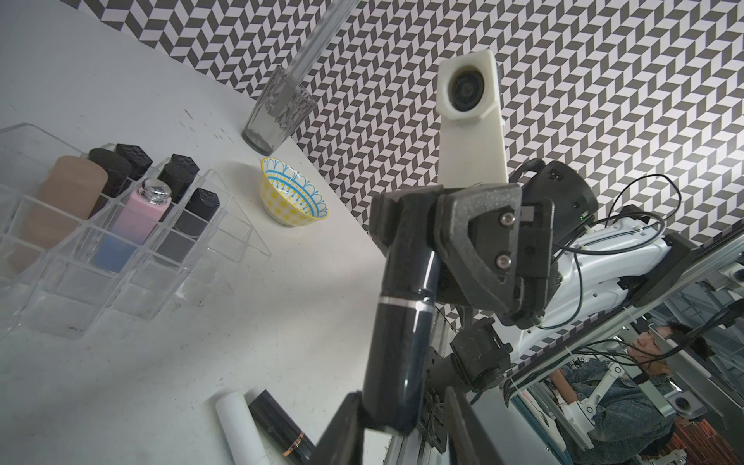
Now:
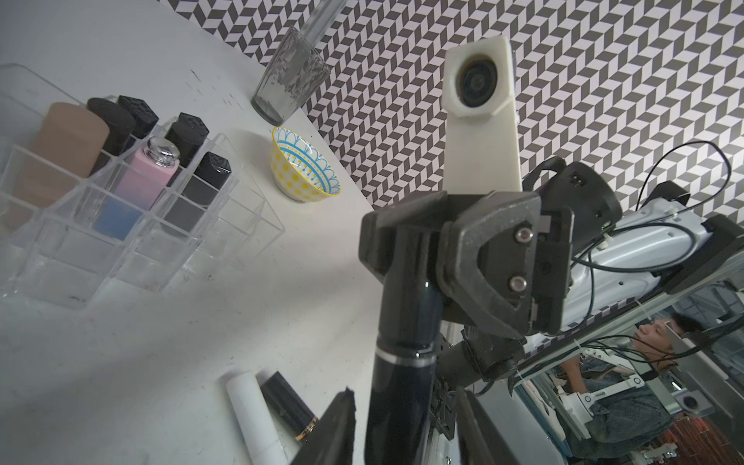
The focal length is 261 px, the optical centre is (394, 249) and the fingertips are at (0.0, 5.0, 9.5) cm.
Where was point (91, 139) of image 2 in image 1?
[91, 185]
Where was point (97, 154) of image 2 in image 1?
[96, 198]
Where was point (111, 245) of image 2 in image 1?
[108, 278]
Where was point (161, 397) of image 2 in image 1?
[152, 418]
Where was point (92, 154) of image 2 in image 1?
[92, 198]
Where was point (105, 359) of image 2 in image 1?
[100, 385]
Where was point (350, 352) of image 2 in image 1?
[339, 369]
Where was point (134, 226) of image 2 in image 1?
[129, 260]
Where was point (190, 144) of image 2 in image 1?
[181, 182]
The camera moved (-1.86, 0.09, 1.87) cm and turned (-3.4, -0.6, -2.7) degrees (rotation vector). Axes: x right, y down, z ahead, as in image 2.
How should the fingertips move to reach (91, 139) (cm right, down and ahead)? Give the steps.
Match in image 1: (91, 185)
Lens distortion: small, but non-square pixels can throw off triangulation
Estimated depth: about 14.3 cm
Right of the camera: about -16.6 cm
Down from the camera: about -5.7 cm
From the fingertips = (right, down, depth) - fingertips = (-16.6, -5.7, 14.3) - (0.0, 5.0, 9.5) = (-16.6, -10.7, 4.8) cm
Between the fingers? no
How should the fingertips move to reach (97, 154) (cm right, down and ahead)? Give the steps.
Match in image 1: (96, 198)
Lens distortion: small, but non-square pixels can throw off triangulation
Estimated depth: about 14.9 cm
Right of the camera: about -17.0 cm
Down from the camera: about -5.1 cm
From the fingertips = (right, down, depth) - fingertips = (-17.0, -5.1, 14.9) - (0.0, 5.0, 9.5) = (-17.0, -10.1, 5.4) cm
Between the fingers? no
